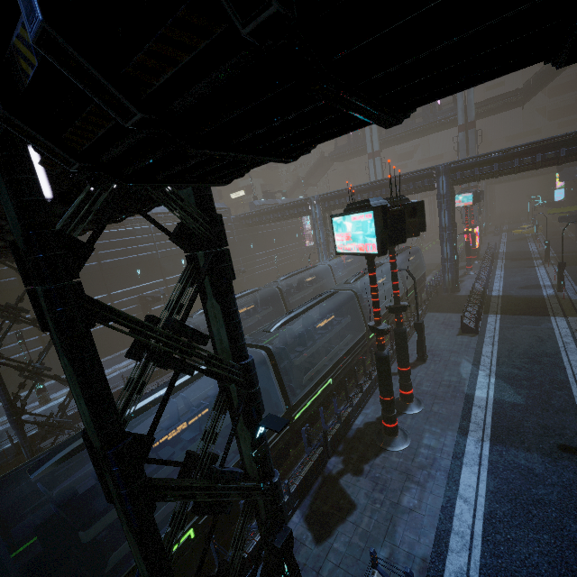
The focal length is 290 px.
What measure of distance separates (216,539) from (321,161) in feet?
200

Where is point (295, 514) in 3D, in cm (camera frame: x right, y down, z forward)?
(22, 750, 958)

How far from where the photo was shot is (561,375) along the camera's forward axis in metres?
13.9

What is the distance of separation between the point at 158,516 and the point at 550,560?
1007 centimetres

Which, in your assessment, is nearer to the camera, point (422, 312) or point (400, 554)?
point (400, 554)

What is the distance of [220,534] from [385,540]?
16.6ft

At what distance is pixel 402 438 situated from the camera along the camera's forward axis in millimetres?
11641

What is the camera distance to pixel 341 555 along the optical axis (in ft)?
26.8

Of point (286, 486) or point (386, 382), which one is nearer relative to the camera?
point (286, 486)

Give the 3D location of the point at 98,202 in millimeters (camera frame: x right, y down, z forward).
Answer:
(-3081, -1398, 4684)

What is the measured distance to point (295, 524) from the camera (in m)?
9.26

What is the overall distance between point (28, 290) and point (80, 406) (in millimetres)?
1780

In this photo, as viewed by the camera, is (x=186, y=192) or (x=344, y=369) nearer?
(x=186, y=192)

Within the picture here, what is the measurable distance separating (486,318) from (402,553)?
18522 millimetres

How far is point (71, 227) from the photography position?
14.1 ft

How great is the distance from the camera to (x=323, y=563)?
8.08 meters

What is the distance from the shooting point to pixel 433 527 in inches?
332

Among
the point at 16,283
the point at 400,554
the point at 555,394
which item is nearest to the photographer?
the point at 400,554

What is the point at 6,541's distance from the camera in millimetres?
10922

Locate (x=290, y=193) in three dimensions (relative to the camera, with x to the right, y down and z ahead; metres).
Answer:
(0.51, -21.49, 65.19)

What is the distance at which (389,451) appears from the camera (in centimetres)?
1138

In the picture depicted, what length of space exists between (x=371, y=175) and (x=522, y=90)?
868 inches

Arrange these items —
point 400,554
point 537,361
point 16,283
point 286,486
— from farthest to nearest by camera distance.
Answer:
point 16,283
point 537,361
point 286,486
point 400,554
